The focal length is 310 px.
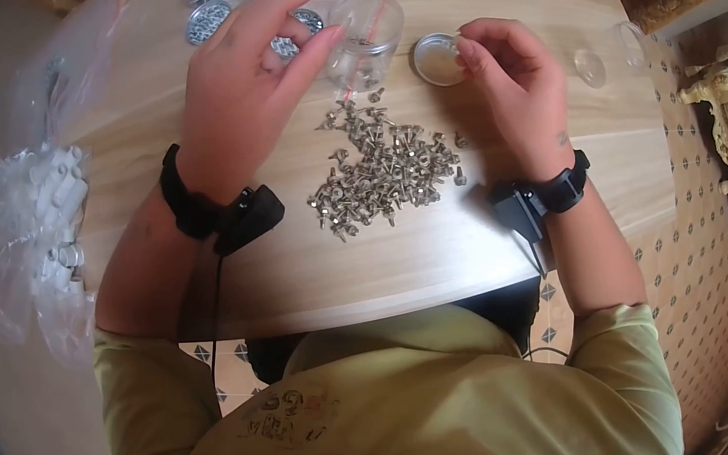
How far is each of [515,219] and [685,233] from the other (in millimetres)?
1792

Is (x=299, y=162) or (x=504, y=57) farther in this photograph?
(x=299, y=162)

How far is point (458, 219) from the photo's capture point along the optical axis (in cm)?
31.6

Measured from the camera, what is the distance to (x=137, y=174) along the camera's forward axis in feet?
1.013

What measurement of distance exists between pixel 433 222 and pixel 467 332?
151 millimetres

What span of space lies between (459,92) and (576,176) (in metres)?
0.156

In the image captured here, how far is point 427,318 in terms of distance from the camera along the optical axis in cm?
36.5

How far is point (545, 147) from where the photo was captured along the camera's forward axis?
219 millimetres

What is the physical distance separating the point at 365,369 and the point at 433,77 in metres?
0.312

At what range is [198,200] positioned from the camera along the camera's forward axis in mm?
195

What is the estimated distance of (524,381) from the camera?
9.15 inches

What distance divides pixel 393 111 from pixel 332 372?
0.893ft

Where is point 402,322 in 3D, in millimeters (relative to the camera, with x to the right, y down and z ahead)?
(45, 116, 363)

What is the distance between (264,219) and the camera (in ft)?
0.808

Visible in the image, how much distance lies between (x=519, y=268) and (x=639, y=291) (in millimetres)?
164

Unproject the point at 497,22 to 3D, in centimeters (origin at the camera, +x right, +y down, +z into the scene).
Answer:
(10.2, -16.3, 19.2)

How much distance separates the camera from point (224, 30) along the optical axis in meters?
0.117

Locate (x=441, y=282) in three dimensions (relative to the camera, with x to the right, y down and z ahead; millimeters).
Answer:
(82, 60, 325)

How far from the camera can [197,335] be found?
0.306 metres
